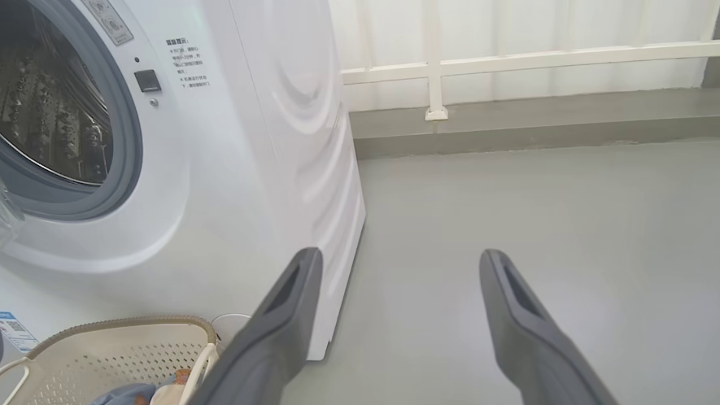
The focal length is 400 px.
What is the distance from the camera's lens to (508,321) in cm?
8.1

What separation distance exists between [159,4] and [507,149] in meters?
1.034

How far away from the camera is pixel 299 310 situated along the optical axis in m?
0.086

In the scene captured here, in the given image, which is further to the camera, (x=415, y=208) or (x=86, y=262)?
(x=415, y=208)

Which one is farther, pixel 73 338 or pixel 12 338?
pixel 12 338

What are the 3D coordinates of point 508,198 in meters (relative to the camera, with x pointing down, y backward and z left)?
(-0.010, -0.979, -0.369)

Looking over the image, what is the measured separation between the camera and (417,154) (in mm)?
1265

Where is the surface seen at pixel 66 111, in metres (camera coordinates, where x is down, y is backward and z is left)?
(-0.158, -0.732, 0.512)

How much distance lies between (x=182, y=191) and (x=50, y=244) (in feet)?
0.873

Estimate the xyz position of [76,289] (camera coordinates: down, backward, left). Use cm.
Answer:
(13.0, -61.0, 42.4)

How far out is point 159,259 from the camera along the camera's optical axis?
54.8 cm

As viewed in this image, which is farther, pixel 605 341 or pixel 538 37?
pixel 538 37

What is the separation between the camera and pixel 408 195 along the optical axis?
1068mm

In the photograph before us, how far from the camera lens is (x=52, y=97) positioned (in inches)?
28.84

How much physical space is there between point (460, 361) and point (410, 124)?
879mm

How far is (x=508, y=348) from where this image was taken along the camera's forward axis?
0.270 feet

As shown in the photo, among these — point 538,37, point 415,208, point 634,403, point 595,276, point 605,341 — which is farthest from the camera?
point 538,37

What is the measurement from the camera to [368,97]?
1440 mm

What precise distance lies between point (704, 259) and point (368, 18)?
108.5 cm

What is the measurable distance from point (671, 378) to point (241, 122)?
2.167 ft

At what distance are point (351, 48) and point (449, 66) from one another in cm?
32.3

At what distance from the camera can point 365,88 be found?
142.1 centimetres

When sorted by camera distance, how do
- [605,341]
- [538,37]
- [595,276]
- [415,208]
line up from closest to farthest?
[605,341], [595,276], [415,208], [538,37]
